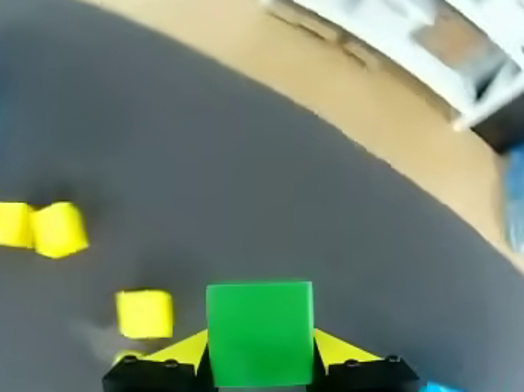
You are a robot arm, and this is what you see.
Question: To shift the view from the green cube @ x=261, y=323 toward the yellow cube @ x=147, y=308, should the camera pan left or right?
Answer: Left.

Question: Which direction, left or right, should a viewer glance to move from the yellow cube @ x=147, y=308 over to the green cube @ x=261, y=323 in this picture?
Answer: Right.

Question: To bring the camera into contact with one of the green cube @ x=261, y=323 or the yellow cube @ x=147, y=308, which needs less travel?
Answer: The green cube.

